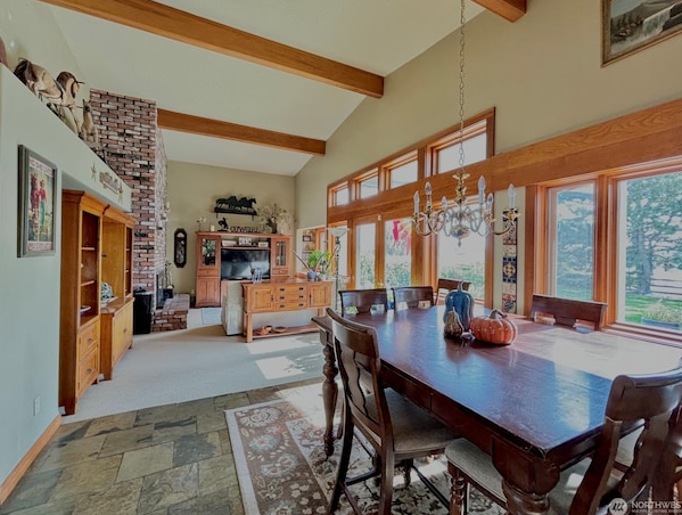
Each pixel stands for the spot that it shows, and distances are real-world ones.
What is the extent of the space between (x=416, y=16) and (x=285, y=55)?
1719 millimetres

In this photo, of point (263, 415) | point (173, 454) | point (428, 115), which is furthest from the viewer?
point (428, 115)

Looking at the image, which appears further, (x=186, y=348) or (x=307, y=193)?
(x=307, y=193)

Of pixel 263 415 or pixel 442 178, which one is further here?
pixel 442 178

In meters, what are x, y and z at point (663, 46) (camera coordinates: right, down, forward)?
(2.26, -1.49, 2.12)

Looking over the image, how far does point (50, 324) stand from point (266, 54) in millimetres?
3796

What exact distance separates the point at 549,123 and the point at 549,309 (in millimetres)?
1740

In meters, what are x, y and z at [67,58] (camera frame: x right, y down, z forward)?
(-3.53, -2.56, 3.72)

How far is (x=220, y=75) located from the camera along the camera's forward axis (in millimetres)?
4686

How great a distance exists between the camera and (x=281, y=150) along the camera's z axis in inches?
311

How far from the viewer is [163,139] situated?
686cm

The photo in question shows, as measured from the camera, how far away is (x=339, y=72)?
450 cm

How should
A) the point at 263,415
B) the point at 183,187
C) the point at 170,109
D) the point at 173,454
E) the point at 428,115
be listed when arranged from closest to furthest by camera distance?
the point at 173,454 → the point at 263,415 → the point at 428,115 → the point at 170,109 → the point at 183,187

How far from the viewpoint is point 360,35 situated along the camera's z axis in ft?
12.7

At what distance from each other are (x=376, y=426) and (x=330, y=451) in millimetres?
930

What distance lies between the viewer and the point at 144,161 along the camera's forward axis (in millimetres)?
4932

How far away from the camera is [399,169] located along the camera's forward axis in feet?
16.5

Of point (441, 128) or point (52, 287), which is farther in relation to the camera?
point (441, 128)

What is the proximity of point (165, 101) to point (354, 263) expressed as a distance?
15.2 ft

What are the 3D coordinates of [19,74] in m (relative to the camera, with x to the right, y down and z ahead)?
(-2.36, -1.34, 2.11)

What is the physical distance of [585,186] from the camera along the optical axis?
2718 mm

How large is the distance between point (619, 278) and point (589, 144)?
3.76 ft

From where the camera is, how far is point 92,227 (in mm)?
3175
